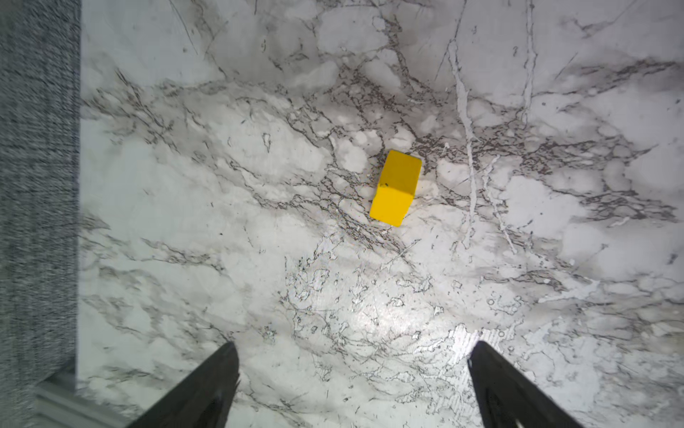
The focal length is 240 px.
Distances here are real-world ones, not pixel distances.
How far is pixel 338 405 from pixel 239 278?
166 millimetres

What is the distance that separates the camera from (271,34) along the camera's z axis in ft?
0.68

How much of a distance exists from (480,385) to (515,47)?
21.8cm

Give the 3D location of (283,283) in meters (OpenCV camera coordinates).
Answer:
(-0.070, 0.061, 0.244)

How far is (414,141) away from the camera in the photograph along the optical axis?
0.20m

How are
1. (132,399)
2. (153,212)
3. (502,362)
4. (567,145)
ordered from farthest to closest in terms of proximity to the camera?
(132,399)
(153,212)
(567,145)
(502,362)

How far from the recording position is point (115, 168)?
253 mm

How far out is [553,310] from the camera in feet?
0.68

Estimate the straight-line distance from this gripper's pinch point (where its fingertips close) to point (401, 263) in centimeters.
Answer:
13.7

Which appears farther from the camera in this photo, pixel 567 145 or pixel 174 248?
pixel 174 248

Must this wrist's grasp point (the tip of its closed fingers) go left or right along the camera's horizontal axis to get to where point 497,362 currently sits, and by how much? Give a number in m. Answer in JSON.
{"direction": "right", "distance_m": 0.050}

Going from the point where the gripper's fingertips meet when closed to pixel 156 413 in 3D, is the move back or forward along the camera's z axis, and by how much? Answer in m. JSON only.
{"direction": "back", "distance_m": 0.034}

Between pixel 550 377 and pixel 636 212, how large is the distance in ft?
0.49

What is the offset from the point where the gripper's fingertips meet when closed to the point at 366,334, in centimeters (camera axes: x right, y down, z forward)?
(1.5, 5.6, 14.5)

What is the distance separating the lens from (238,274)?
0.25 meters

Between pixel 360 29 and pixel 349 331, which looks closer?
pixel 360 29

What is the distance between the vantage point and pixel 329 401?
0.26 meters

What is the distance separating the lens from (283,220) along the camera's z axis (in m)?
0.23

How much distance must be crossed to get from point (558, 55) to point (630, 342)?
230 mm

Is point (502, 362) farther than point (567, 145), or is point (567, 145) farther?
point (567, 145)

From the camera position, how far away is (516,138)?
0.631 feet

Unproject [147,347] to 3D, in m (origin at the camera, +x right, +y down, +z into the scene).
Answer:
(-0.245, 0.143, 0.285)

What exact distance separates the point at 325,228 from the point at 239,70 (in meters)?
0.16

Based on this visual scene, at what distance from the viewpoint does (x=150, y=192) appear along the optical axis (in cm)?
25.1

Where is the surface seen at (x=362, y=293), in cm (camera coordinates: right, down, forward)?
(1.1, 6.7, 23.3)

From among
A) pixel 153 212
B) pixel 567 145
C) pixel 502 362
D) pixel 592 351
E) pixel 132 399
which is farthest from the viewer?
pixel 132 399

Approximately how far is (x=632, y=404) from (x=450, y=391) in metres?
0.15
